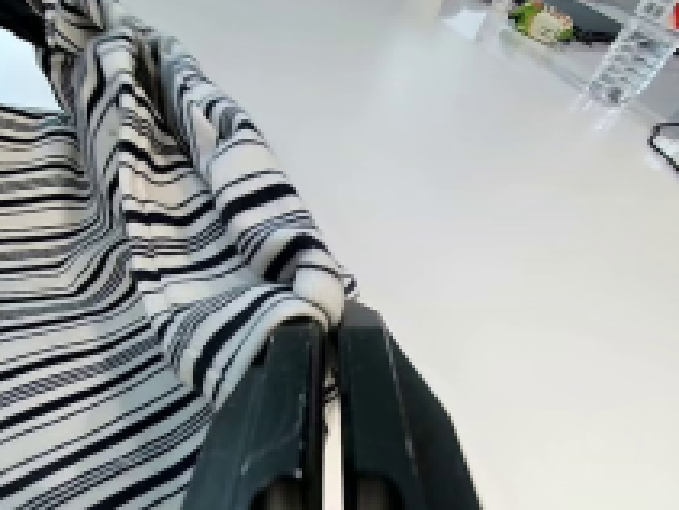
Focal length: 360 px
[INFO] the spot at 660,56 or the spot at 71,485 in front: the spot at 71,485
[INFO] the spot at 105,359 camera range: 5 in
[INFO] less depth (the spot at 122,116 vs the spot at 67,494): the spot at 67,494
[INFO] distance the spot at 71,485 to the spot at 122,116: 6 in
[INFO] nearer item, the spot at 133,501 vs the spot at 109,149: the spot at 133,501
